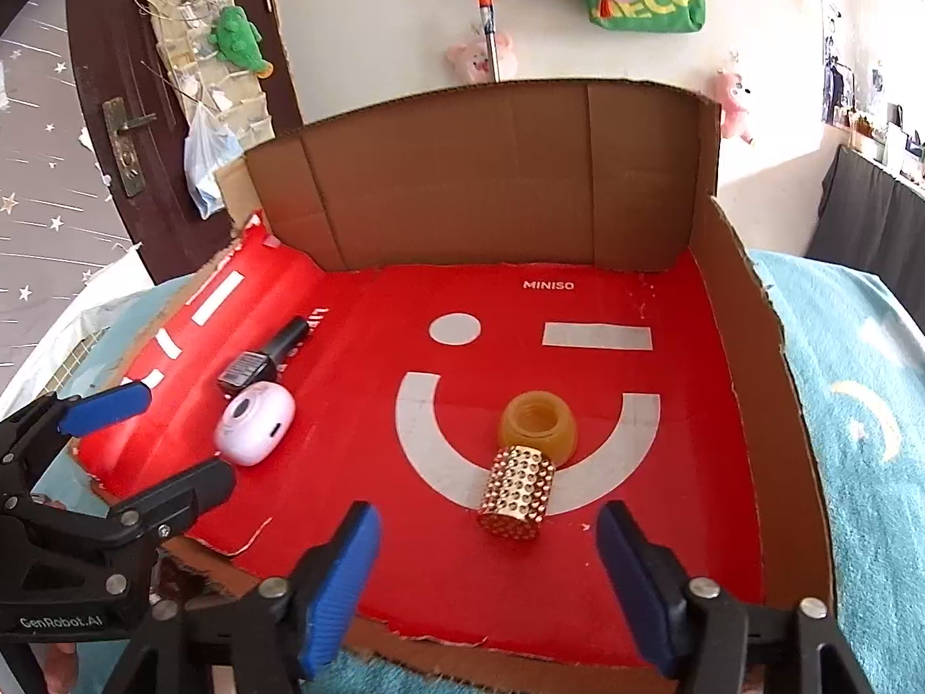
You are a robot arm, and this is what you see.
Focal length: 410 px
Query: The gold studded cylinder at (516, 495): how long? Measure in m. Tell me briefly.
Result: Best guess, 0.04 meters.
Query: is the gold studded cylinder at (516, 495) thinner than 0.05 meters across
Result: Yep
